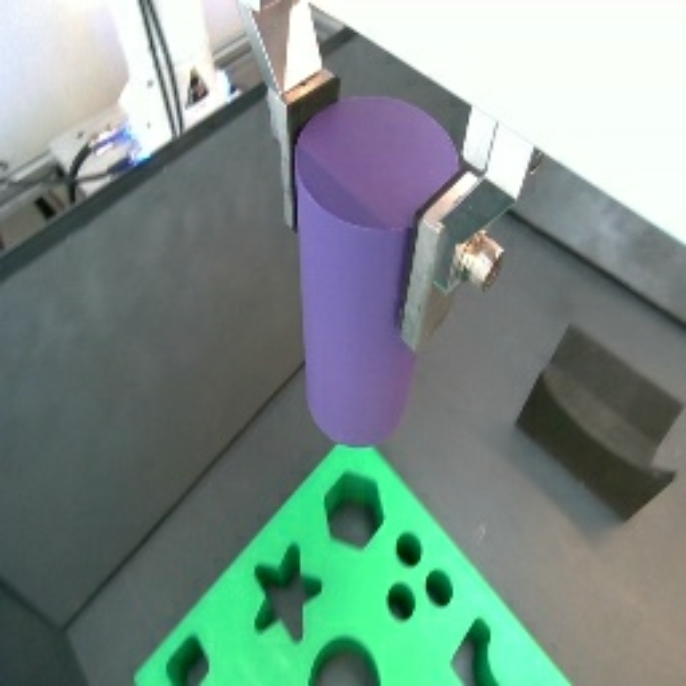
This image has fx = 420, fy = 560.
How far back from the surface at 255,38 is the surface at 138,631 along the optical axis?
about 23.9 cm

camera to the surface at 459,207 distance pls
about 10.8 cm

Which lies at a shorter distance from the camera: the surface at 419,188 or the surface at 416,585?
the surface at 419,188

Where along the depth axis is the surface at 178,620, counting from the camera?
about 37.0 cm

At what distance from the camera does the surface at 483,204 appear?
about 10.3 cm

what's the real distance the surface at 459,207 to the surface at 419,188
about 2.2 cm

